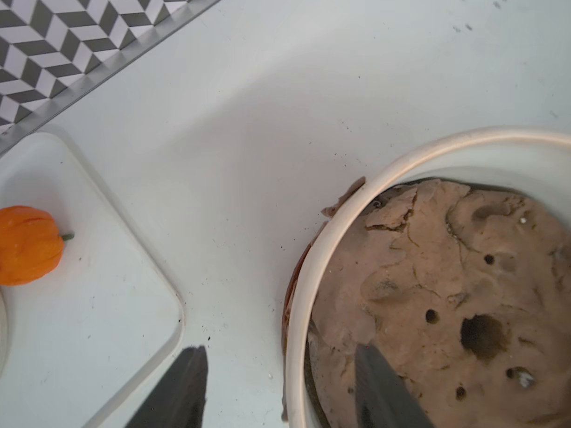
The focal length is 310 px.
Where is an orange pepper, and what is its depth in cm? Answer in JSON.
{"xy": [14, 235], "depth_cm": 26.3}
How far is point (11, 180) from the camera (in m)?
0.335
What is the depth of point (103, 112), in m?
0.348
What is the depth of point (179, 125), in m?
0.328
